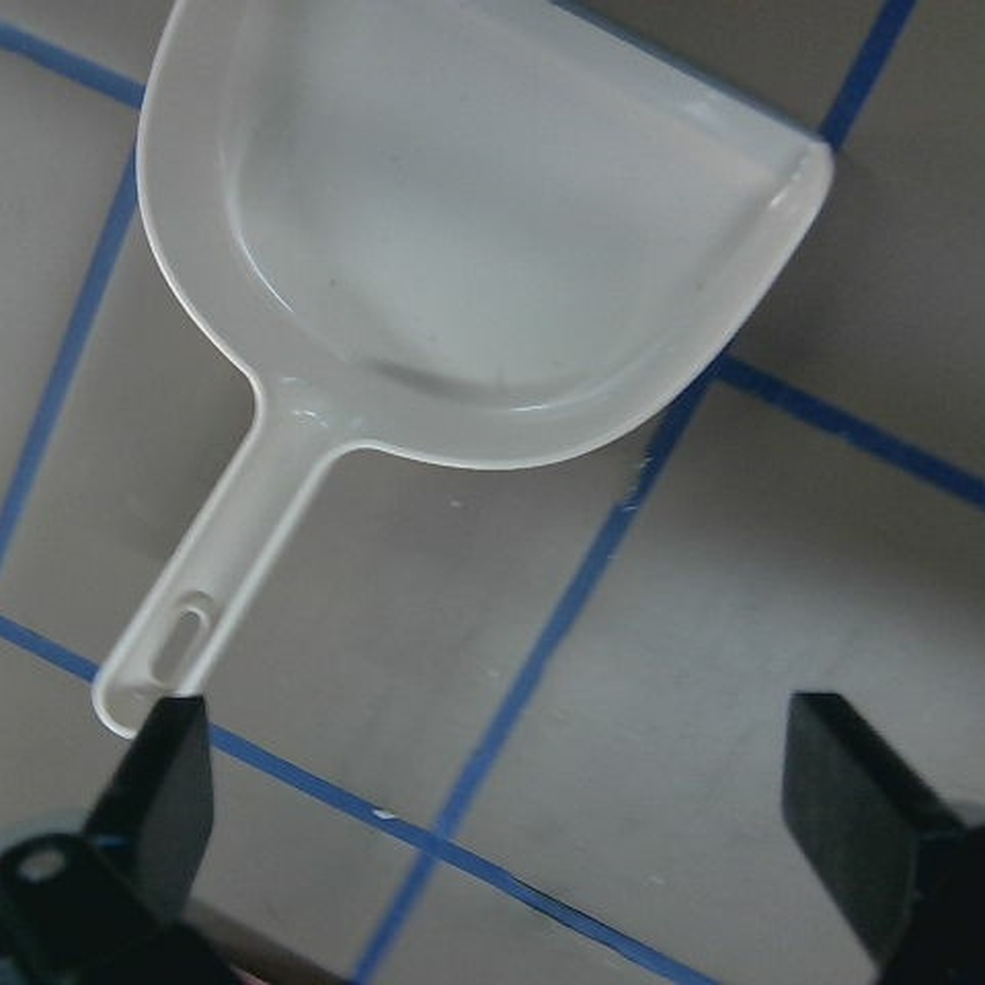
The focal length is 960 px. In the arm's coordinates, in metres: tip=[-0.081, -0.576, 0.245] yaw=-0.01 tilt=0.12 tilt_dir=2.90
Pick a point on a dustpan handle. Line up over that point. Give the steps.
Dustpan handle: pixel (220, 559)
Going straight down, the gripper lands at: (534, 479)
Gap right in the image ≈ -0.111 m
Gap up in the image ≈ -0.018 m
Image right, in the arm's axes = (cos(yaw), sin(yaw)) = (cos(-0.01), sin(-0.01)) = (1.000, -0.010)
Image up, in the arm's axes = (-sin(yaw), cos(yaw)) = (0.010, 1.000)
Move = gap right * image right + gap up * image up = -0.111 * (1.000, -0.010) + (-0.018) * (0.010, 1.000) = (-0.111, -0.017) m
Goal = tip + move = (-0.081, -0.576) + (-0.111, -0.017) = (-0.192, -0.593) m
Length of the move = sqrt((-0.111)^2 + (-0.017)^2) = 0.112 m
Lined up before moving (within 0.02 m)? 0.112 >= 0.02, so no
